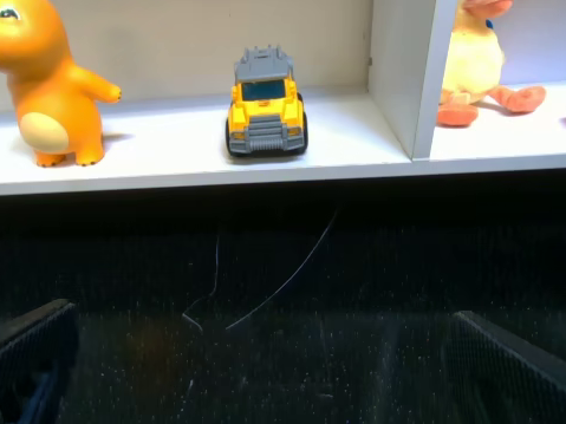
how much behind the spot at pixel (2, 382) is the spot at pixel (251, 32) 0.358 m.
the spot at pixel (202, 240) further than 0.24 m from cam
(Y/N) Y.
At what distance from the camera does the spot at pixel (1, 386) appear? 0.066 m.
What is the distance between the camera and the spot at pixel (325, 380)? 0.248 m.
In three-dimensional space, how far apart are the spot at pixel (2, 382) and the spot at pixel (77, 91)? 0.285 m.
